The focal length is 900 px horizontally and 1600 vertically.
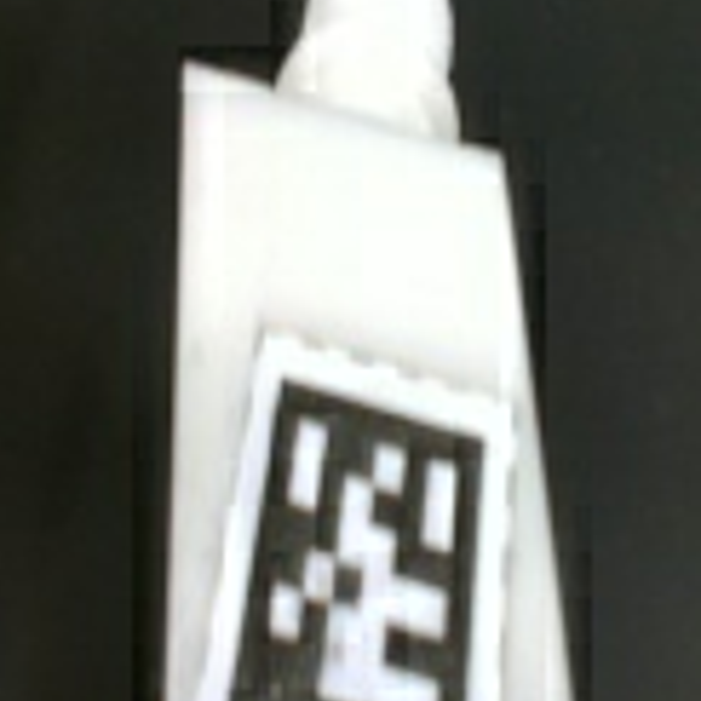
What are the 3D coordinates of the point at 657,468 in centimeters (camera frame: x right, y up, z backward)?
(4.3, -0.9, -12.6)

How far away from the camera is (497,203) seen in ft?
0.313

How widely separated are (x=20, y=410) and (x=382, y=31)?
0.192 ft

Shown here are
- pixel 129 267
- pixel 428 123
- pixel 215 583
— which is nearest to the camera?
pixel 215 583

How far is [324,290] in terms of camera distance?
91mm

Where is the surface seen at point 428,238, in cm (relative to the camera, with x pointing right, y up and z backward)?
(0.8, 0.7, -9.4)

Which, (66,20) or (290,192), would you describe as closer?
(290,192)

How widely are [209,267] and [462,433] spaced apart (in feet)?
0.089

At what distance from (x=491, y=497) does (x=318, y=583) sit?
0.017m

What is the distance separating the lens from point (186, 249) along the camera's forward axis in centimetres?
9.3

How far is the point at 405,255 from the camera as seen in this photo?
0.093 metres

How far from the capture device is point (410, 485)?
0.083 metres

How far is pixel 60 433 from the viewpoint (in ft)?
0.414

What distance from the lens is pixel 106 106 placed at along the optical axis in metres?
0.147

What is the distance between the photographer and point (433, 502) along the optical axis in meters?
0.083

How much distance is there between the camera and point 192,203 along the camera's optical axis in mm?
95

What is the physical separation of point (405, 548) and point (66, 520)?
59 mm

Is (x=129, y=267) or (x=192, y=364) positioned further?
(x=129, y=267)

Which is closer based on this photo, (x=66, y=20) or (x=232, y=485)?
(x=232, y=485)

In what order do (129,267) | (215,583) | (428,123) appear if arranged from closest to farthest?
(215,583)
(428,123)
(129,267)

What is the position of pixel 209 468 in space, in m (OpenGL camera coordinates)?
(-0.013, -0.006, -0.084)

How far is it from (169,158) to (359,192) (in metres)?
0.057
